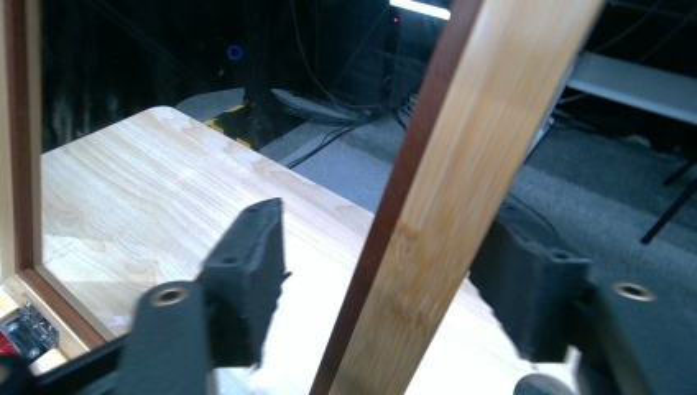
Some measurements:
[request] Please compare pixel (240,74) and pixel (410,107) and say which is nearer to the camera.
[reply] pixel (240,74)
[request] Which of these is closer to the viewer: pixel (525,313) or pixel (362,94)?
[reply] pixel (525,313)
[request] Distance of pixel (686,171) from the lens?
[reply] approx. 154 cm
[request] Give me the range from the camera to pixel (309,339).
[reply] approx. 27 cm
[request] Need depth of pixel (434,208) from the camera.
[reply] approx. 8 cm
